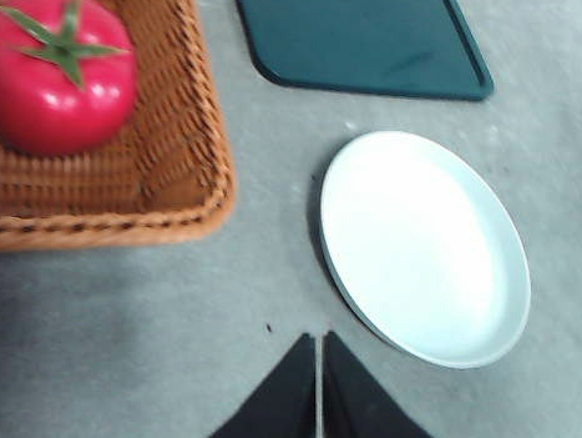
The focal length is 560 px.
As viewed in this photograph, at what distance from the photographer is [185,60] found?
0.33 m

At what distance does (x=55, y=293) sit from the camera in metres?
0.30

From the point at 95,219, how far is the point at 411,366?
228 mm

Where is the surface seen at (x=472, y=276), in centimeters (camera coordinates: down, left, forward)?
(4.5, -14.2, 43.6)

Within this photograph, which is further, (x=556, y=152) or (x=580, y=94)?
(x=580, y=94)

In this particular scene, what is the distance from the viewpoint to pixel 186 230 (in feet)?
0.91

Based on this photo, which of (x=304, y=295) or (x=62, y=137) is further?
(x=304, y=295)

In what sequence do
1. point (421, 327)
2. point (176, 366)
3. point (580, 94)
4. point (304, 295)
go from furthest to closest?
point (580, 94) > point (421, 327) > point (304, 295) > point (176, 366)

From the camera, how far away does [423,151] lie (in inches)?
18.15

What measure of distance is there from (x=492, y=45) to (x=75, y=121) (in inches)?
19.32

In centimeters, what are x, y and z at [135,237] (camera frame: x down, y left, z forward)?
(0.9, 7.2, 26.7)

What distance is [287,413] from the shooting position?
0.288 feet

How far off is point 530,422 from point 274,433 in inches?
14.96

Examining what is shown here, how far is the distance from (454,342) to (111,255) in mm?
237

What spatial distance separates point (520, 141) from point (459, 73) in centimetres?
9.2

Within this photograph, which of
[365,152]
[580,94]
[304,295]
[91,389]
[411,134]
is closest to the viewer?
[91,389]

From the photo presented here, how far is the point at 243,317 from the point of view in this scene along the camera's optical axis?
1.115 ft

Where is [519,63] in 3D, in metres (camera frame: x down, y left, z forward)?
(-0.176, -0.257, 0.626)

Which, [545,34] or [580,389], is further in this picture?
[545,34]

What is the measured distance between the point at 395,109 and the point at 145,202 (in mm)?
253

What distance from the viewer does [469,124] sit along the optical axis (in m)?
0.53

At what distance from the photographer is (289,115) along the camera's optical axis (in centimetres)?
43.3

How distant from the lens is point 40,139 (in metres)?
0.29
